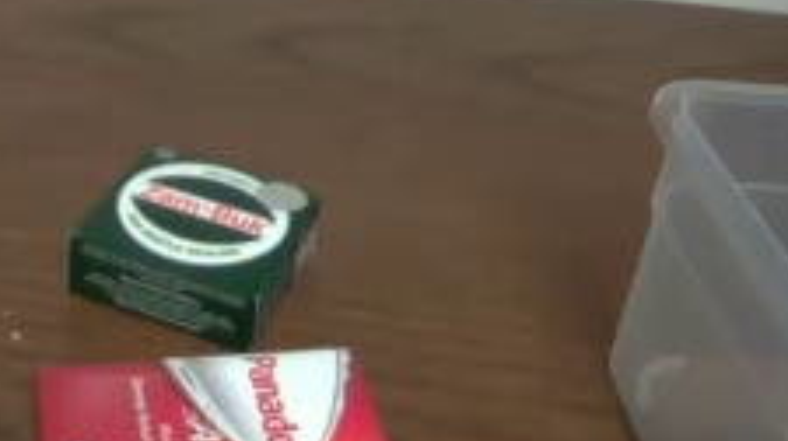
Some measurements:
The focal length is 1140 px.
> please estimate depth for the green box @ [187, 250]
It's about 356 mm away.
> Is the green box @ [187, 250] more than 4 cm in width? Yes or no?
yes
